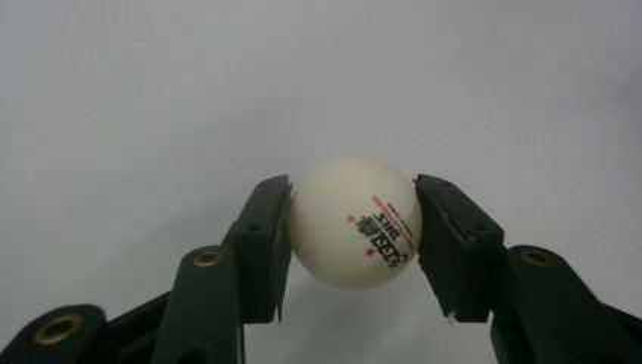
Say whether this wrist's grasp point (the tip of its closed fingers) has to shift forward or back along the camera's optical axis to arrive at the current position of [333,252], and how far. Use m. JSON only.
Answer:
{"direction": "back", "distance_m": 0.040}

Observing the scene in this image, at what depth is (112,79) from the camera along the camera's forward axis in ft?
0.650

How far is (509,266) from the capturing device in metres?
0.064

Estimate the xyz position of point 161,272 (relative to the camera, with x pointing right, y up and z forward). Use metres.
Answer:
(-0.070, -0.039, 0.143)

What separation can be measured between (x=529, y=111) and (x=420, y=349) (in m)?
0.177

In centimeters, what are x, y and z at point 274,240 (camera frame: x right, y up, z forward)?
(-1.1, -1.3, 7.6)

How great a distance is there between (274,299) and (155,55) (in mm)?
200

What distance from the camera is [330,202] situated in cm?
7.3

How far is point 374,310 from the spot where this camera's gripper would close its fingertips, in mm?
59

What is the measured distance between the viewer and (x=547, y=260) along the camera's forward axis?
0.212 feet

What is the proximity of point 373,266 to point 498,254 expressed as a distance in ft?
0.086

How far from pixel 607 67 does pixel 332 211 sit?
308mm

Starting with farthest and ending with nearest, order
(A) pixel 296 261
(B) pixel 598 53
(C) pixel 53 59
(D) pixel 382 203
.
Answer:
(B) pixel 598 53 → (C) pixel 53 59 → (A) pixel 296 261 → (D) pixel 382 203

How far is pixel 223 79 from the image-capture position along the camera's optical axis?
0.208 m

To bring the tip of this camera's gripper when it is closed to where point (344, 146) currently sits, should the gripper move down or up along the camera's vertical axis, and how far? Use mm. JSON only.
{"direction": "up", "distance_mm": 28}

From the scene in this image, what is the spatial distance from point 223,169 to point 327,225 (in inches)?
4.55

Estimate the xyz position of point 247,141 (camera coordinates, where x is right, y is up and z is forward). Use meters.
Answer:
(-0.042, 0.023, 0.185)

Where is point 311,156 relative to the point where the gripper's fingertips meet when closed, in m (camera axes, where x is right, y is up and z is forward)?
(-0.015, 0.022, 0.071)

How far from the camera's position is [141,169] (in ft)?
0.555

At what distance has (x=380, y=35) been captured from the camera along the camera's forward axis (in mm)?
249

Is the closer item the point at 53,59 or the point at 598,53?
the point at 53,59

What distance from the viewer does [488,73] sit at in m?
0.239

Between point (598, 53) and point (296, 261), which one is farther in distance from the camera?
point (598, 53)

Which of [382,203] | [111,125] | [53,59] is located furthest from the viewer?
[53,59]

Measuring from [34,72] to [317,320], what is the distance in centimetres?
21.7

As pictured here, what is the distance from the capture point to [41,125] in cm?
17.6
